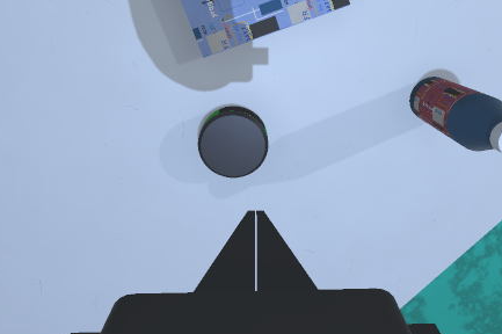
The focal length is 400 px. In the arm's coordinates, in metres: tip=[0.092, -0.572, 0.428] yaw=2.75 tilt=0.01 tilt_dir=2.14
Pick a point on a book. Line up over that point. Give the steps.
Book: at (247, 6)
Where the gripper would land: (252, 86)
Error right in the image ≈ -0.005 m
Error up in the image ≈ 0.096 m
Image right, in the arm's axes = (cos(yaw), sin(yaw)) = (cos(2.75), sin(2.75)) = (-0.924, 0.382)
Image up, in the arm's axes = (-sin(yaw), cos(yaw)) = (-0.382, -0.924)
Move = error right × image right + error up × image up = -0.005 × (-0.924, 0.382) + 0.096 × (-0.382, -0.924) = (-0.032, -0.091) m
Goal = tip + move = (0.092, -0.572) + (-0.032, -0.091) = (0.060, -0.663) m
Distance to move = √((-0.032)² + (-0.091)²) = 0.096 m
Already lined up (within 0.02 m)? 0.096 ≥ 0.02, so no
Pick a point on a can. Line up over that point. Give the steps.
Can: at (233, 142)
Where the gripper would land: (252, 86)
Error right in the image ≈ -0.024 m
Error up in the image ≈ -0.060 m
Image right, in the arm's axes = (cos(yaw), sin(yaw)) = (cos(2.75), sin(2.75)) = (-0.924, 0.382)
Image up, in the arm's axes = (-sin(yaw), cos(yaw)) = (-0.382, -0.924)
Move = error right × image right + error up × image up = -0.024 × (-0.924, 0.382) + (-0.060) × (-0.382, -0.924) = (0.045, 0.046) m
Goal = tip + move = (0.092, -0.572) + (0.045, 0.046) = (0.137, -0.526) m
Distance to move = √(0.045² + 0.046²) = 0.064 m
Already lined up (within 0.02 m)? 0.064 ≥ 0.02, so no
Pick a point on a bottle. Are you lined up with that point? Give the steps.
Bottle: at (468, 117)
Where the gripper would land: (252, 86)
Error right in the image ≈ 0.208 m
Error up in the image ≈ -0.007 m
Image right, in the arm's axes = (cos(yaw), sin(yaw)) = (cos(2.75), sin(2.75)) = (-0.924, 0.382)
Image up, in the arm's axes = (-sin(yaw), cos(yaw)) = (-0.382, -0.924)
Move = error right × image right + error up × image up = 0.208 × (-0.924, 0.382) + (-0.007) × (-0.382, -0.924) = (-0.190, 0.086) m
Goal = tip + move = (0.092, -0.572) + (-0.190, 0.086) = (-0.098, -0.486) m
Distance to move = √((-0.190)² + 0.086²) = 0.209 m
Lined up (within 0.02 m)? 0.209 ≥ 0.02, so no
